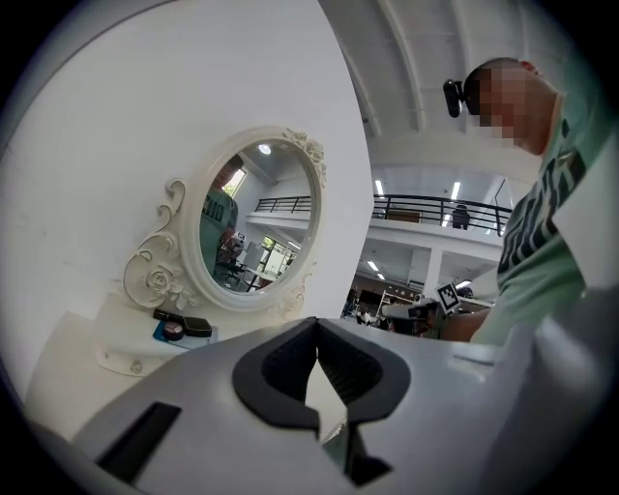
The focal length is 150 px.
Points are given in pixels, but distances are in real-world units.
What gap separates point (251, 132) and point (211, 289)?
0.465m

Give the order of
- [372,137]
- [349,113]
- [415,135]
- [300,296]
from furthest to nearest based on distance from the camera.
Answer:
[372,137], [415,135], [349,113], [300,296]

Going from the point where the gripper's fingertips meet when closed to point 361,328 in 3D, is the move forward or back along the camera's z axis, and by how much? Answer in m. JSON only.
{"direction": "back", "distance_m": 0.021}

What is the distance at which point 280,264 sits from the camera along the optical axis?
596mm

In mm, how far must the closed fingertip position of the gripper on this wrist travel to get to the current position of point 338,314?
1228

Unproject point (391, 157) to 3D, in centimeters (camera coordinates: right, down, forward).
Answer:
(266.7, -304.7, 413.5)

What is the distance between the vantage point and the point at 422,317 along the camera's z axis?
0.252 meters

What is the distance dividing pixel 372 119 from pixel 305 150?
16.665ft

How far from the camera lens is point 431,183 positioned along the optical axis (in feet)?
12.957

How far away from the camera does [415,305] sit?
0.872 ft

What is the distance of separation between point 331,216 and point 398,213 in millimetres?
3331

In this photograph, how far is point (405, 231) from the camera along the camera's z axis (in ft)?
9.453

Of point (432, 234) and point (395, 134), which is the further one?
point (395, 134)

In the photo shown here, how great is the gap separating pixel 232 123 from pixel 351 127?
34.28 inches

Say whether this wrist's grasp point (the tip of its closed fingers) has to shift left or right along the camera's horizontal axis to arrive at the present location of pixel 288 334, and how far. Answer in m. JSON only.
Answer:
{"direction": "left", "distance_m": 0.023}

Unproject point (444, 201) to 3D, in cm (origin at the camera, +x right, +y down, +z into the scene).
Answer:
(311.5, -107.2, 266.8)

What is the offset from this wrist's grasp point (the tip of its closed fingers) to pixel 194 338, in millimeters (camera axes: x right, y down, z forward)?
(-280, 161, 141)

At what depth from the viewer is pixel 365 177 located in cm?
115.2

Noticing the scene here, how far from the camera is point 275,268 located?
57.9 centimetres

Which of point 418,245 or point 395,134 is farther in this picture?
point 395,134

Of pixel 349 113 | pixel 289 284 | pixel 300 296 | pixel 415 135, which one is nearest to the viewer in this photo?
pixel 289 284

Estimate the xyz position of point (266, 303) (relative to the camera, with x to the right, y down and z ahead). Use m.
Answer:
(-0.172, 0.211, 0.514)

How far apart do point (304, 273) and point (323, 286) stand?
0.244 metres

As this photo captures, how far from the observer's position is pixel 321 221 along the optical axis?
70.4 centimetres

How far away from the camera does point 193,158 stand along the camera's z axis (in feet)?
0.877

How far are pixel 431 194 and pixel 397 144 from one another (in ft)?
7.207

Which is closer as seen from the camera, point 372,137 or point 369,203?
point 369,203
